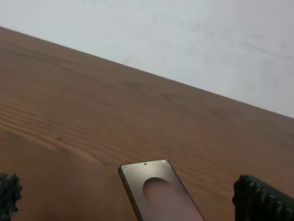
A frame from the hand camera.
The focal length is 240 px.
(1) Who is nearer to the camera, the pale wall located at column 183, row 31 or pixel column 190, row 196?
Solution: pixel column 190, row 196
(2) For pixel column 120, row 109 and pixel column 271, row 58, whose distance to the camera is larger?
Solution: pixel column 271, row 58
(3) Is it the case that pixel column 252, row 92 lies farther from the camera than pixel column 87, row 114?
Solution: yes
